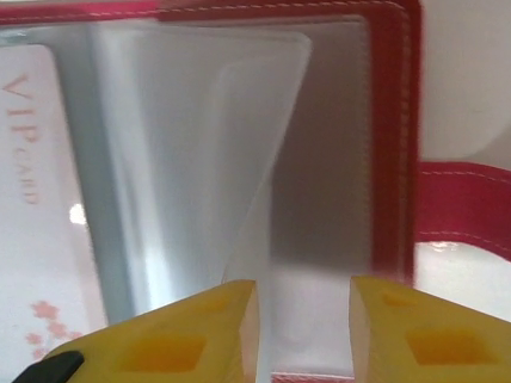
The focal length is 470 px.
A vertical line sweeps across the photo from right to left. Which does it reach last, the pale credit card at <5, 288> or the wallet?
the pale credit card
If the pale credit card at <5, 288> were knocked directly away from the wallet, would it slide toward the right or left edge of the picture?
left
If the photo is rotated 90 degrees clockwise, which ends up farther left: the pale credit card at <5, 288> or the wallet?
the pale credit card
